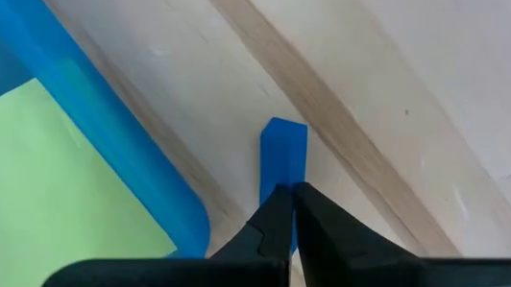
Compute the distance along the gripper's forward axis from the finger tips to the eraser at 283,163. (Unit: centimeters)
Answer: 0.6 cm
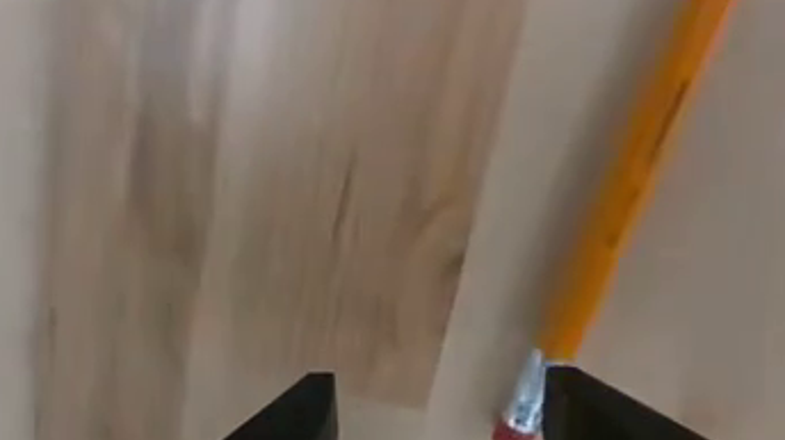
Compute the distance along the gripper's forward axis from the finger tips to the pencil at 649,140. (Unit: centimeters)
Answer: 2.2 cm
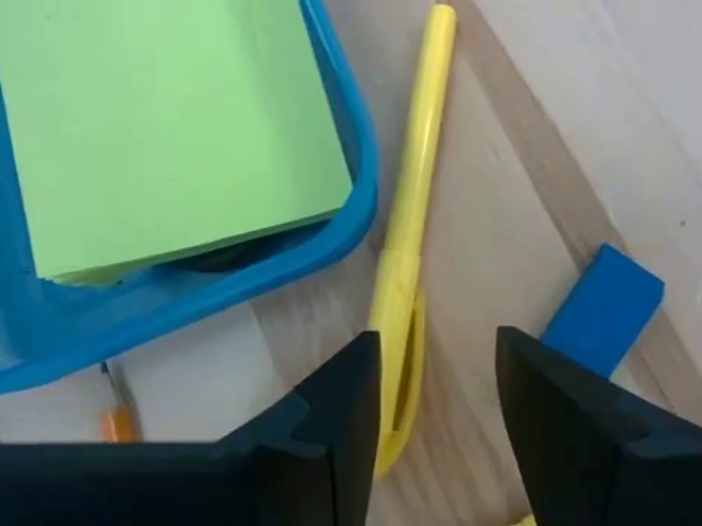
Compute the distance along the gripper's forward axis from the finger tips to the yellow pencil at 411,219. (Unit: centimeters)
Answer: 3.2 cm
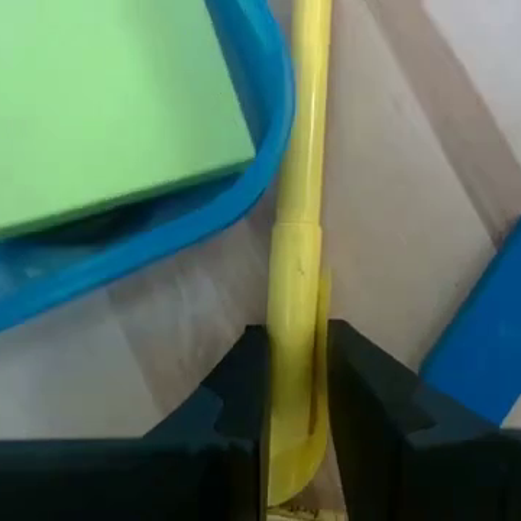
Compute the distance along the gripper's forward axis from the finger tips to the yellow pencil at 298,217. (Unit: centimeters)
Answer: 0.8 cm
